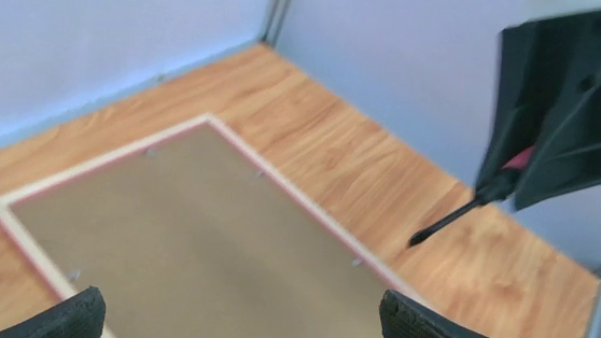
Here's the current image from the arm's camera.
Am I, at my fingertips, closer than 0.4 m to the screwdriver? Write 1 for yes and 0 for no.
1
